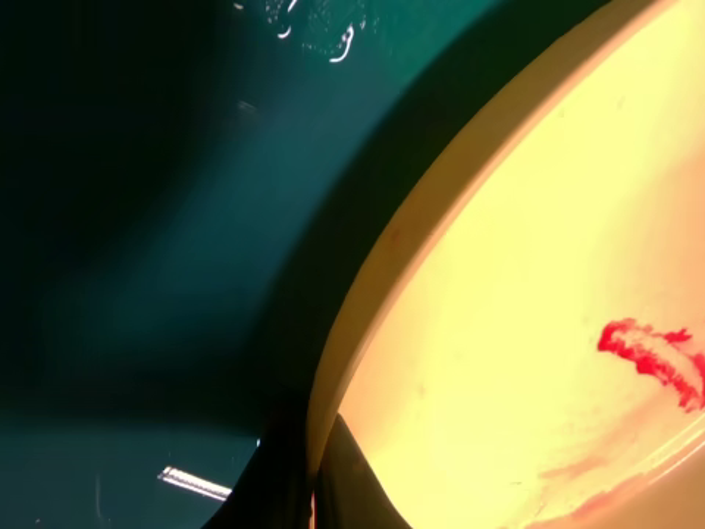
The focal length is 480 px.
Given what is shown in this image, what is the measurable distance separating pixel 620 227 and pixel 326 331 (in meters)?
0.067

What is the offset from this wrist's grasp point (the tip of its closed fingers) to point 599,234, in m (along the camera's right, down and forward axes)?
(0.062, -0.040, 0.010)

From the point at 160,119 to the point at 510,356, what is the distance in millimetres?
90

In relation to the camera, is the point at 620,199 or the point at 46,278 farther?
the point at 620,199

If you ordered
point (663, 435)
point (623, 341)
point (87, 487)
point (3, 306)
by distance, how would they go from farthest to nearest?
point (663, 435) → point (623, 341) → point (87, 487) → point (3, 306)

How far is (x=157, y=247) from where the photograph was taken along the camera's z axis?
6.8 centimetres

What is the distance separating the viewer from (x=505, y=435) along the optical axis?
0.418ft

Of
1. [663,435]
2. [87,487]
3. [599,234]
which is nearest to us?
[87,487]

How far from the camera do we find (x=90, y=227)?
0.063 m

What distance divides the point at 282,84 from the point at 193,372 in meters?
0.050

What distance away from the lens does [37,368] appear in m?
0.069

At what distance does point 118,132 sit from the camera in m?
0.059

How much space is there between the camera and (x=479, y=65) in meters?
0.074

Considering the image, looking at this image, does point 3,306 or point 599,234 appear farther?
point 599,234

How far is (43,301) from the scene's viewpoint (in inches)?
2.56

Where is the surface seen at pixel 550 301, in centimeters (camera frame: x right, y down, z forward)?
(4.3, 0.8, 10.9)

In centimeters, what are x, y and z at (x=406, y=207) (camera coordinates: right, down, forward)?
(0.9, -0.9, 8.1)

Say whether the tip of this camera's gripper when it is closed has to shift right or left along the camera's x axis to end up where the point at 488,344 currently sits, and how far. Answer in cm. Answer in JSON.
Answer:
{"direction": "right", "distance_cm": 3.9}

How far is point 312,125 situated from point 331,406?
0.154 feet

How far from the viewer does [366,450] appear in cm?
10.7

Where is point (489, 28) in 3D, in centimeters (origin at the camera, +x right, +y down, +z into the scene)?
(2.0, -3.5, 7.3)

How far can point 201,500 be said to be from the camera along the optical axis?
96 mm

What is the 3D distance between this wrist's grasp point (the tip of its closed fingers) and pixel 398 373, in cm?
2.3

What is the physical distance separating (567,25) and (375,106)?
34 mm

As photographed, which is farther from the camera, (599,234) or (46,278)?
(599,234)

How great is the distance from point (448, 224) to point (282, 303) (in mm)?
31

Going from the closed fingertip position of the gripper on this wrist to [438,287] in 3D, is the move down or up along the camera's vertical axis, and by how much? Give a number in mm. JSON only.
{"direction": "up", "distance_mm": 30}
